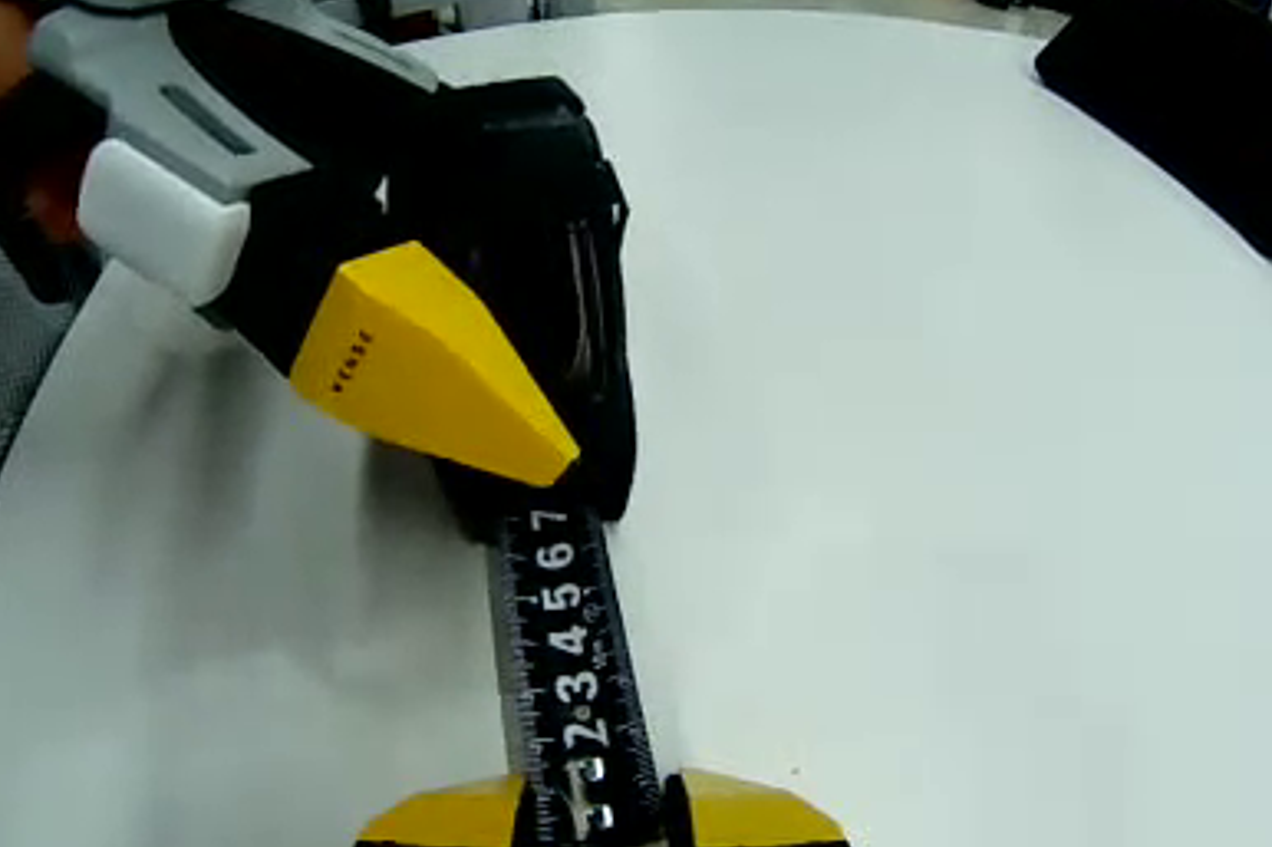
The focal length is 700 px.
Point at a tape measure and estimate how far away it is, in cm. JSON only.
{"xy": [578, 736], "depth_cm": 11.7}
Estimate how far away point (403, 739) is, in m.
0.131
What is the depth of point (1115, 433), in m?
0.168
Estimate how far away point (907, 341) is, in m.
0.196
